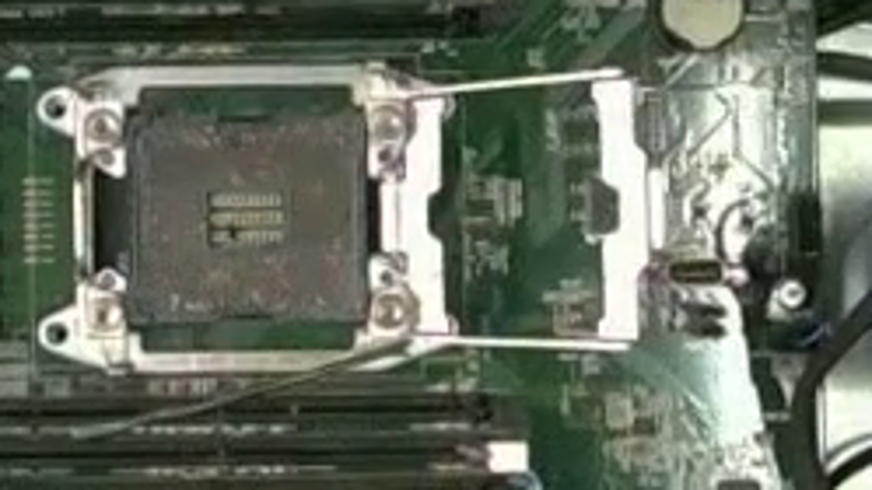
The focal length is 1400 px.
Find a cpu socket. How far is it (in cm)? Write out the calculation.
Position in the image: (246, 197)
Endpoints: (76, 222), (427, 216)
Size in pixels = √((427 − 76)² + (222 − 216)²) = 351 px
Real size ≈ 8.6 cm
Distance = focal length × real size / size in pixels = 1400 × 8.6 / 351 = 34.3 cm
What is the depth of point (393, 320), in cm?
33.7
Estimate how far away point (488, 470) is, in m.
0.335
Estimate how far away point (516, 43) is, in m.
0.348
